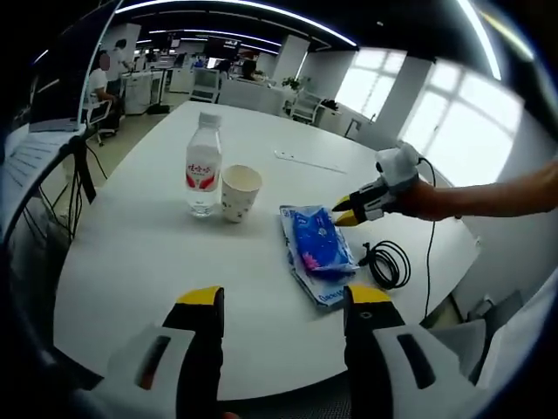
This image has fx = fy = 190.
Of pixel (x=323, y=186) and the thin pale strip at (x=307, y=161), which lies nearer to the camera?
pixel (x=323, y=186)
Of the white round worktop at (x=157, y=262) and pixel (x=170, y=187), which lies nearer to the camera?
white round worktop at (x=157, y=262)
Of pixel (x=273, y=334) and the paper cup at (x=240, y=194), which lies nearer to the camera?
pixel (x=273, y=334)
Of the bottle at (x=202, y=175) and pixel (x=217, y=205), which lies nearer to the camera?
bottle at (x=202, y=175)
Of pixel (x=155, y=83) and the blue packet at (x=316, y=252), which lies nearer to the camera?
blue packet at (x=316, y=252)
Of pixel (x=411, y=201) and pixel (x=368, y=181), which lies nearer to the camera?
pixel (x=411, y=201)
